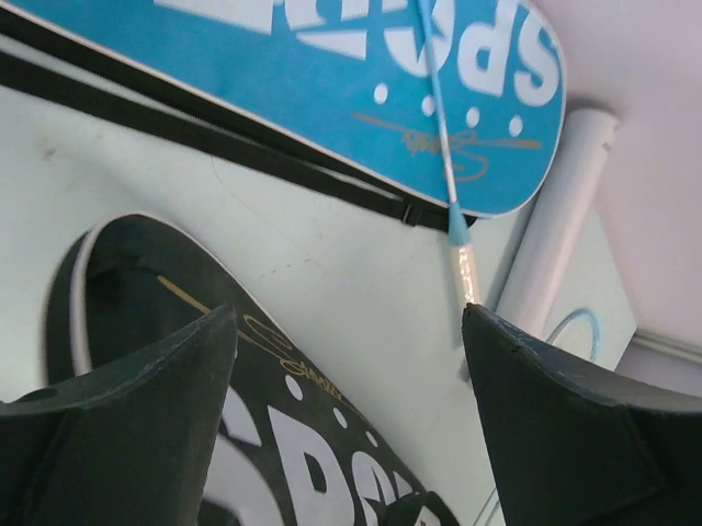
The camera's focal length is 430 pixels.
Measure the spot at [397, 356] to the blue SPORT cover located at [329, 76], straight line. 0.299 meters
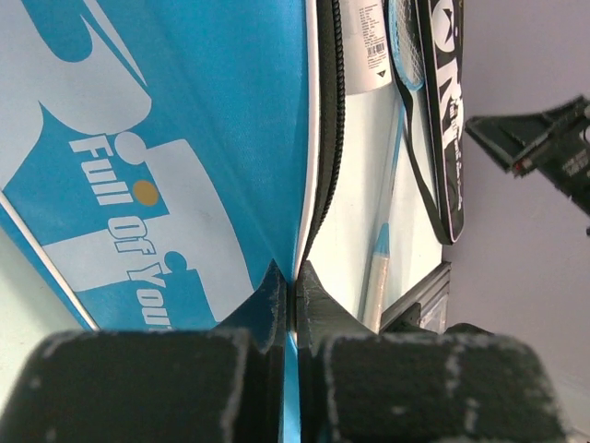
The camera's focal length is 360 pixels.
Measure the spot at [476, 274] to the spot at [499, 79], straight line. 0.426 meters
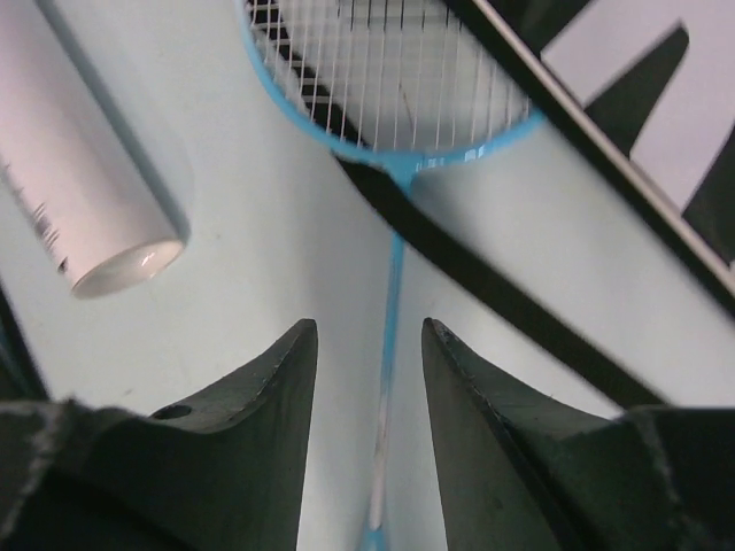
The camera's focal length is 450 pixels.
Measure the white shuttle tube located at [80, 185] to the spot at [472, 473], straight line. 0.255 meters
